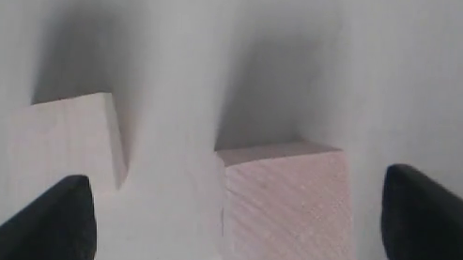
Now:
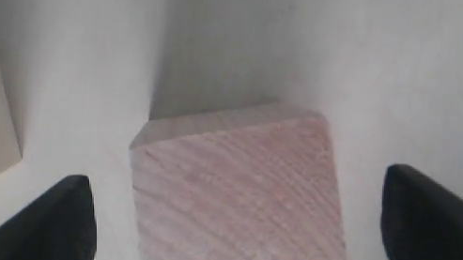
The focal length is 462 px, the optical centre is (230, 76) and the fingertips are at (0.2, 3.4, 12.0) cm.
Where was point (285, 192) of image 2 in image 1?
[318, 197]
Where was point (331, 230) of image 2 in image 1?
[346, 222]
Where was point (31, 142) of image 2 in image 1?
[134, 164]
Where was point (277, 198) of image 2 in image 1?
[314, 201]
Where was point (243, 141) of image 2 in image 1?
[294, 164]
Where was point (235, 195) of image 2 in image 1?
[289, 198]
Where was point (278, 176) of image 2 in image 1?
[314, 187]
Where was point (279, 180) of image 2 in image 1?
[315, 190]
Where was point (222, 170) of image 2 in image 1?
[281, 182]
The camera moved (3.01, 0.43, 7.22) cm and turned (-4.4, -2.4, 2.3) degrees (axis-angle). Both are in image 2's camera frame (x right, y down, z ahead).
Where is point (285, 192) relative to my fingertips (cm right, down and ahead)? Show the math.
In image 1: (318, 197)
Lens distortion: small
Without the rotation = (318, 197) rotated by (4.4, 2.4, -2.3) degrees = (341, 157)
Shift in x = 341 - 285 = 56 px
Pixels from centre = 341 - 230 = 111 px
Depth = (focal length * move right - pixels from centre * move ahead) / shift = (462 * 3.01 - 111 * 7.22) / 56 = (1390.62 - 801.42) / 56 = 589.2 / 56 = 10.5 cm
Right of the camera = (x - centre x) * depth / focal length = (285 - 230) * 10.5 / 462 = 1.2 cm
Down from the camera = (y - centre y) * depth / focal length = (192 - 76) * 10.5 / 462 = 2.6 cm
Offset = (right, down, depth) - fingertips = (1.2, 2.6, 10.5) - (0.2, 3.4, 12.0) = (1.0, -0.8, -1.5) cm
Would the fingertips close on that exact spot? maybe
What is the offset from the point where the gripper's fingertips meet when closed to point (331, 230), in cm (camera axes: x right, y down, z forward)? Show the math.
In image 1: (346, 222)
Lens distortion: small
Without the rotation = (346, 222) rotated by (4.4, 2.4, -2.3) degrees = (369, 180)
Shift in y = 180 - 230 = -50 px
Pixels from centre = 180 - 76 = 104 px
Depth = (focal length * move down - pixels from centre * move ahead) / shift = (462 * 0.43 - 104 * 7.22) / (-50) = (198.66 - 750.88) / (-50) = -552.22 / (-50) = 11.0 cm
Right of the camera = (x - centre x) * depth / focal length = (331 - 230) * 11.0 / 462 = 2.4 cm
Down from the camera = (y - centre y) * depth / focal length = (230 - 76) * 11.0 / 462 = 3.7 cm
Offset = (right, down, depth) - fingertips = (2.4, 3.7, 11.0) - (0.2, 3.4, 12.0) = (2.2, 0.3, -1.0) cm
Would the fingertips close on that exact spot? maybe
